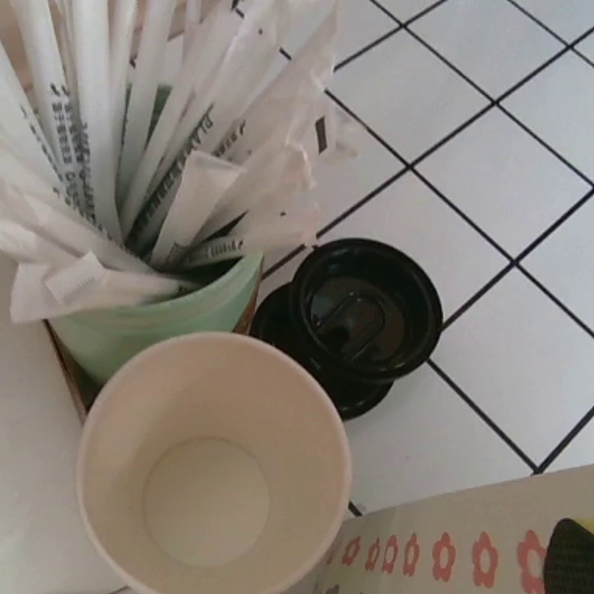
**Question:** Is it untrue that the matt cream paper cup at 213,467 is not right of the glossy black lid at 358,319?
[a] no [b] yes
**Answer:** [a]

**Question:** In this frame rotated by 180 degrees, is the matt cream paper cup at 213,467 to the left or right of the glossy black lid at 358,319?
[a] left [b] right
**Answer:** [b]

